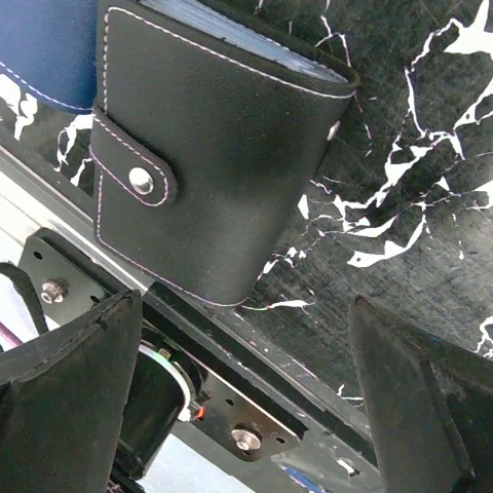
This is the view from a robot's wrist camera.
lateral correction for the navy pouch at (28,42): left
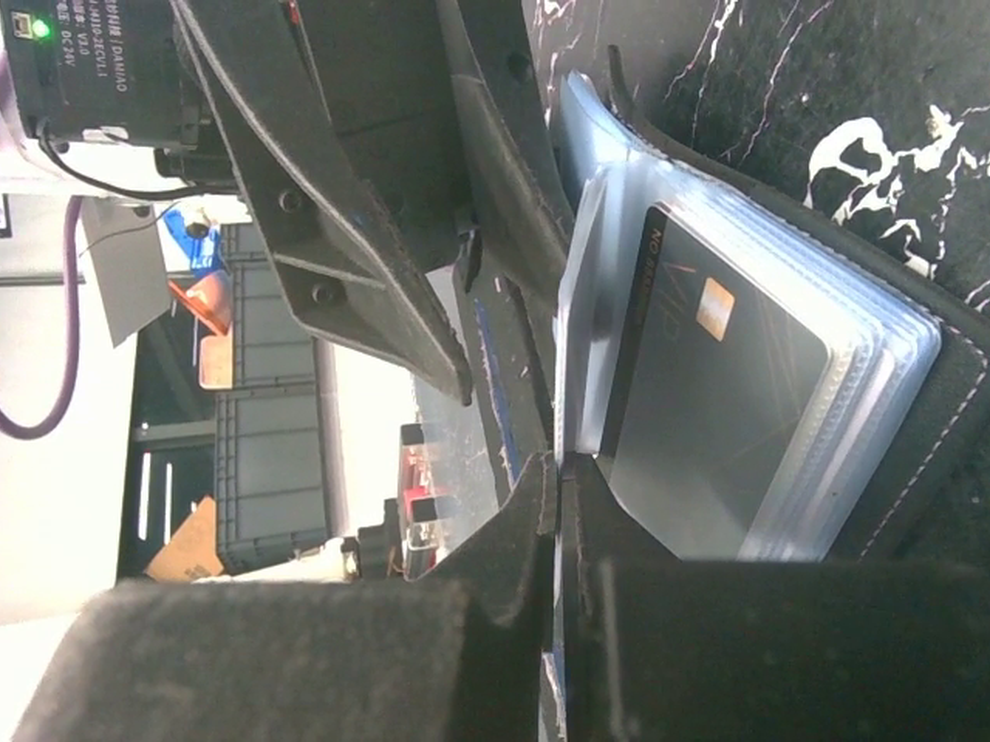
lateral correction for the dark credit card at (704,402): right
